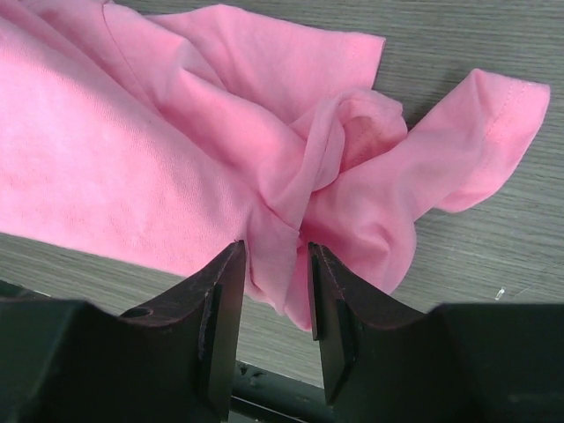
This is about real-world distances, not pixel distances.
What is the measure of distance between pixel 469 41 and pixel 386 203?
9.9 cm

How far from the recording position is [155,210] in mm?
150

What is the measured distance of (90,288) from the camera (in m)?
0.271

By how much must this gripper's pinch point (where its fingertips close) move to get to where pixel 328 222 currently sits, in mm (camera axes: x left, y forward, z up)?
(-24, 15, 13)

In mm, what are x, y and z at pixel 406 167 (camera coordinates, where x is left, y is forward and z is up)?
(-55, 153, 19)

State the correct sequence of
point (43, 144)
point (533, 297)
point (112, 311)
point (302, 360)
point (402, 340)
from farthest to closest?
point (112, 311) > point (302, 360) > point (533, 297) > point (43, 144) > point (402, 340)

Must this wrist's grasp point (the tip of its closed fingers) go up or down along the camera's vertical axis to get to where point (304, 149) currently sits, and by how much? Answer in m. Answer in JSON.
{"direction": "up", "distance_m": 0.047}

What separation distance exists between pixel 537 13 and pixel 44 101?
0.760 ft

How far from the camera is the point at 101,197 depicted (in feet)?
0.496

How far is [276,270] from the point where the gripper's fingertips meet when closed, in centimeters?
0.9

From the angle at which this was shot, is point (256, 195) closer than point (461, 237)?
Yes

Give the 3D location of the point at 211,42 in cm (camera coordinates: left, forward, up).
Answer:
(4.1, 19.3, 9.5)

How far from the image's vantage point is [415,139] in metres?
0.156

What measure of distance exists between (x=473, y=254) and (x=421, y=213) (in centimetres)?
5.4

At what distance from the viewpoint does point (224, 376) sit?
9.8cm

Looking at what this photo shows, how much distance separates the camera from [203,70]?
18.1 centimetres

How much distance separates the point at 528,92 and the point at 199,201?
157mm

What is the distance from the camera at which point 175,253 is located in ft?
0.502

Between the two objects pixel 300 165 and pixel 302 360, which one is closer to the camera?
pixel 300 165

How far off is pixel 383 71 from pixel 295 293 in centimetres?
12.8

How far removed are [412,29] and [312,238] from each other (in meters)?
0.123

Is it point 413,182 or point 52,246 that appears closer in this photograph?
point 413,182

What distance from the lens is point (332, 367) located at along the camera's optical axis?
3.46 inches

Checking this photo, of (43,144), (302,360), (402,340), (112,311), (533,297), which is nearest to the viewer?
(402,340)

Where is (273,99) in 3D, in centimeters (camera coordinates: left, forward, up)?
(0.5, 18.9, 6.1)

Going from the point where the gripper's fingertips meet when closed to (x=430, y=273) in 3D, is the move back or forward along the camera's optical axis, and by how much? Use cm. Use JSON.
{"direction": "forward", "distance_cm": 5.1}

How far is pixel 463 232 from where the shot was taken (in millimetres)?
192
